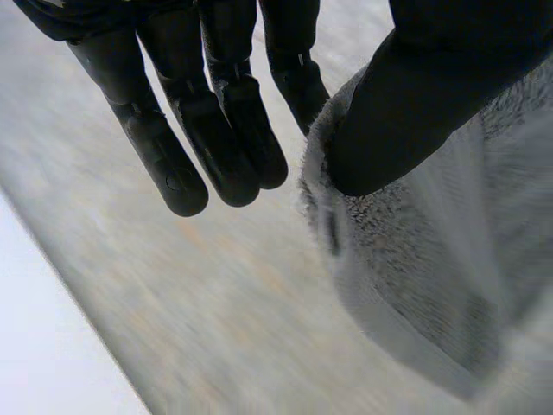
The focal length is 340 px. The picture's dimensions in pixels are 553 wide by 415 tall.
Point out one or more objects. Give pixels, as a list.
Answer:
- towel (415, 268)

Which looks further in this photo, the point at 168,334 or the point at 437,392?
the point at 168,334

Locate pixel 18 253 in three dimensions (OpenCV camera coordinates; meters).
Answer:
(-0.467, 0.078, 0.607)

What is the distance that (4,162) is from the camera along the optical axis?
0.701 metres

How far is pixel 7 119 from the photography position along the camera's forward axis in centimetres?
72.9

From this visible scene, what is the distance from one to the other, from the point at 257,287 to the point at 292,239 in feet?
0.299

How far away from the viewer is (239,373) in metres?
0.496

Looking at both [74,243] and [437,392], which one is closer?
[437,392]

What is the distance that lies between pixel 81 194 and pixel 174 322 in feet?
1.027

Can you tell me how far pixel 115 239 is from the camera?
0.600 metres

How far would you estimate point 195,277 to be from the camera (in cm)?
54.8

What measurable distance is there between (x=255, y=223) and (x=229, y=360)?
0.210 m

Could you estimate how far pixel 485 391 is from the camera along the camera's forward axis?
425 mm

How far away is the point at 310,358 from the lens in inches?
18.90

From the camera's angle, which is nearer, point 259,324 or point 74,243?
point 259,324

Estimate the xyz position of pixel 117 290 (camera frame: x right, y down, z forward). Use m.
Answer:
(-0.272, 0.137, 0.573)

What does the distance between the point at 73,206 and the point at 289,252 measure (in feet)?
1.403

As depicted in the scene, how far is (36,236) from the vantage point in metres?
0.635
